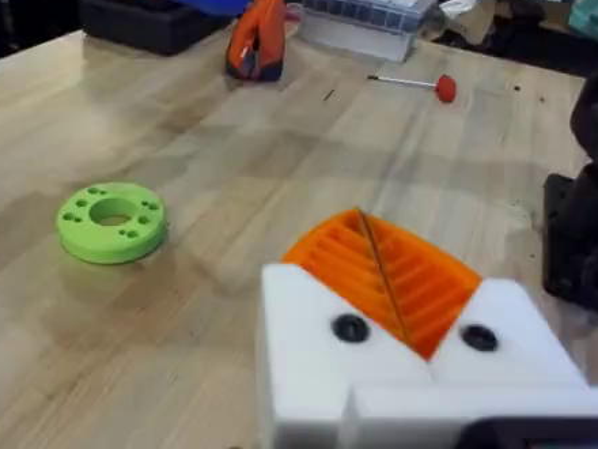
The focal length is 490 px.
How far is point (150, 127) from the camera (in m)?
0.572
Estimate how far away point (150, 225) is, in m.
0.403
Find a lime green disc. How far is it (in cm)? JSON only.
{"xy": [112, 226], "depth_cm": 39.8}
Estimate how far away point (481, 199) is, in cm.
51.2
